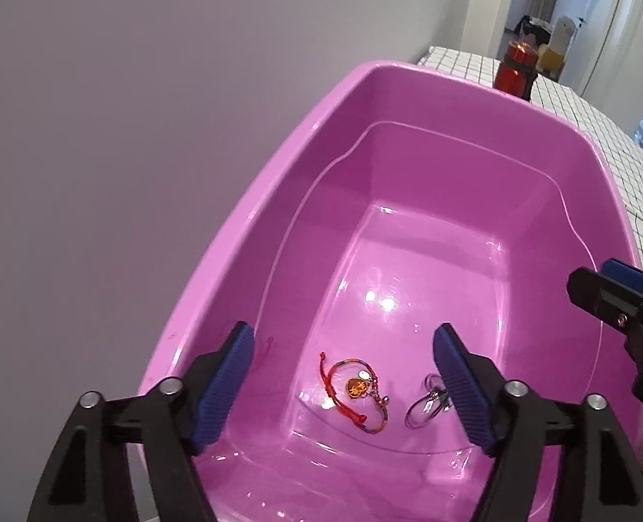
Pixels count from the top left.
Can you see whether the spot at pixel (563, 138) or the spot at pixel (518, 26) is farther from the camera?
spot at pixel (518, 26)
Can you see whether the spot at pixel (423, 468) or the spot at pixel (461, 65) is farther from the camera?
spot at pixel (461, 65)
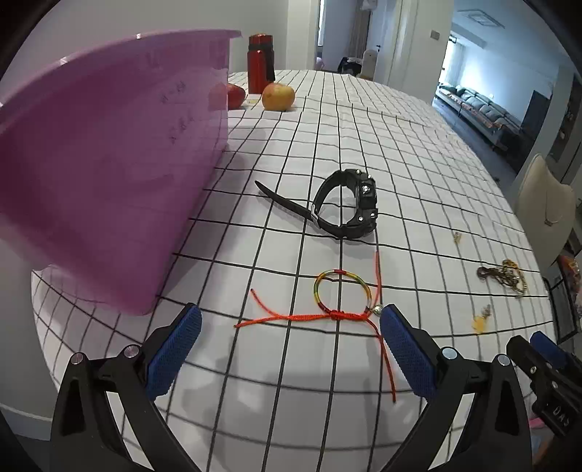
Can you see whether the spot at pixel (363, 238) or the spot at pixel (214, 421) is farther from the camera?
spot at pixel (363, 238)
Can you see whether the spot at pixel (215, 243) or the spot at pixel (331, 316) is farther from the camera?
spot at pixel (215, 243)
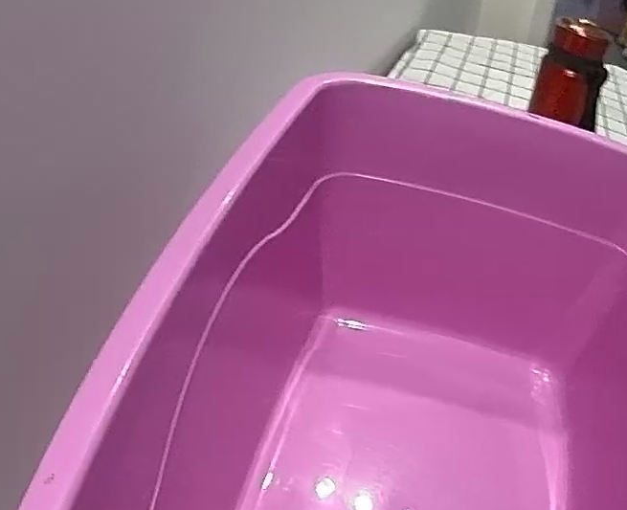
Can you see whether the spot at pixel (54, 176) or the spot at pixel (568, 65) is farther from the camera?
spot at pixel (568, 65)
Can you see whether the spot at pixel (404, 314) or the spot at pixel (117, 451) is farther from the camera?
spot at pixel (404, 314)
